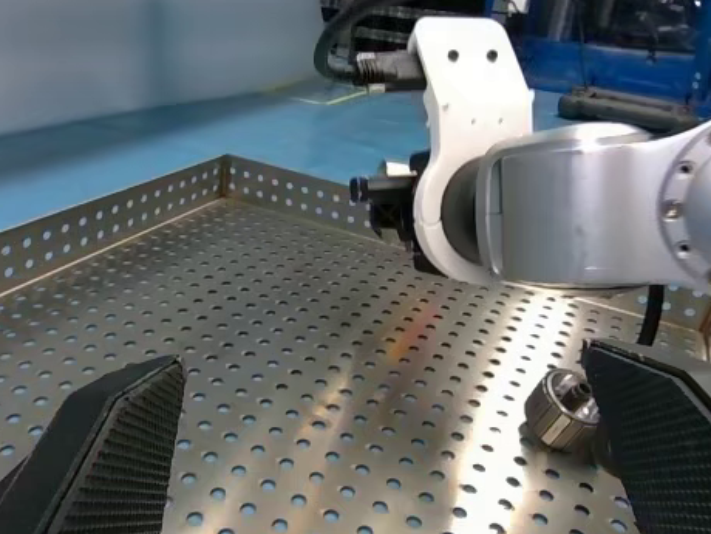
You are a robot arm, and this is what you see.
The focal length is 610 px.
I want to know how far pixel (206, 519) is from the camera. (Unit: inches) about 8.8 inches
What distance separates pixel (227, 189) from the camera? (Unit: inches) about 20.9 inches
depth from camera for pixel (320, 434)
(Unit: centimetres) about 27.4 centimetres
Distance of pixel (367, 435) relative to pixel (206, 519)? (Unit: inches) about 3.3 inches
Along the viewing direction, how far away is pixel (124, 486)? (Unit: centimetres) about 7.7 centimetres
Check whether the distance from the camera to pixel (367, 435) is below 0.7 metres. yes
